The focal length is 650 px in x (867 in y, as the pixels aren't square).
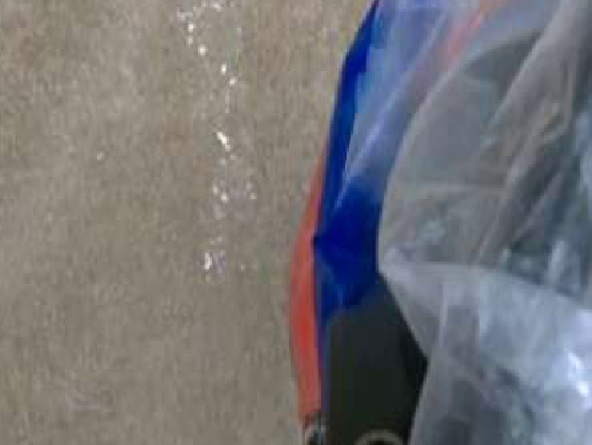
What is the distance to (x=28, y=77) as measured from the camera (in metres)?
0.408

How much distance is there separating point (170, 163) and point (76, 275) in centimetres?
7.7

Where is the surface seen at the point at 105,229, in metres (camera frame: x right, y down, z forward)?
(-0.116, 0.004, 0.411)

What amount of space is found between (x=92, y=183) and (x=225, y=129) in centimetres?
8.6

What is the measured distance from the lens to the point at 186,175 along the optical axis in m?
0.424

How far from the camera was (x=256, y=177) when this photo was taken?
0.437 meters

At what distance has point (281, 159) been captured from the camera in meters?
0.444

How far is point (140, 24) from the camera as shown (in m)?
0.426

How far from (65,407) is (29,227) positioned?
3.29 inches

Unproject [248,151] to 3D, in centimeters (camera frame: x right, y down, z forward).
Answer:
(-3.0, -3.4, 43.6)

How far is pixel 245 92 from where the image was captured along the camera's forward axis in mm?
439

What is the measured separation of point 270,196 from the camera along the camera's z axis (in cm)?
43.9

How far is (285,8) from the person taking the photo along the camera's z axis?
451 mm

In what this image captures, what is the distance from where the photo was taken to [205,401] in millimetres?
421

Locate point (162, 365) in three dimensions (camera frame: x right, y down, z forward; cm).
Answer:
(-8.3, 6.8, 41.6)

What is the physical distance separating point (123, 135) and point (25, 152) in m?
0.056

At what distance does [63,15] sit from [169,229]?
0.378 feet

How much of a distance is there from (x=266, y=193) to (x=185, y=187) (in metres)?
0.053
